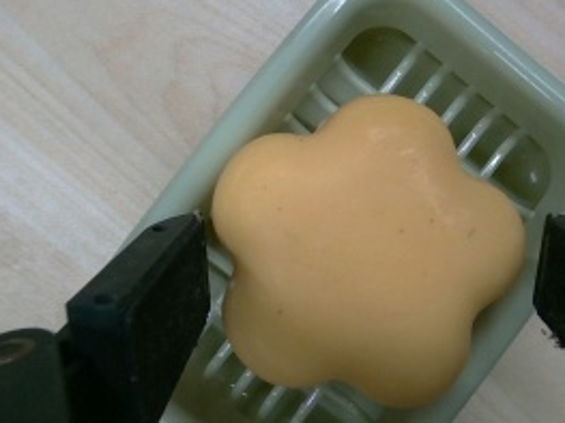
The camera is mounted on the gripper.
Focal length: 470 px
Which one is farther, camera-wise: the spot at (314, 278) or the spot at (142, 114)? the spot at (142, 114)
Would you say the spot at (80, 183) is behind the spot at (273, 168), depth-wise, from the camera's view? yes
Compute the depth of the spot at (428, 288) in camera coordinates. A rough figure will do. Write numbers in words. seventy-four millimetres
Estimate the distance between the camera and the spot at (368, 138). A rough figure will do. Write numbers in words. seventy-six millimetres
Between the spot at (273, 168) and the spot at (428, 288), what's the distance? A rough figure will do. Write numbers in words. thirty-two millimetres
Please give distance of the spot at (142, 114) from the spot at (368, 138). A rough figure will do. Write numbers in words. eighty-four millimetres
